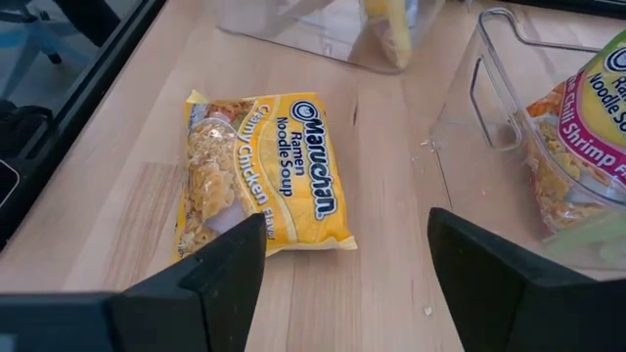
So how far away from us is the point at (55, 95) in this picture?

Approximately 27.7 cm

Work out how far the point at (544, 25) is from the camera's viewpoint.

Approximately 44.1 cm

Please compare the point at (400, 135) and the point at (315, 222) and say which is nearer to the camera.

The point at (315, 222)

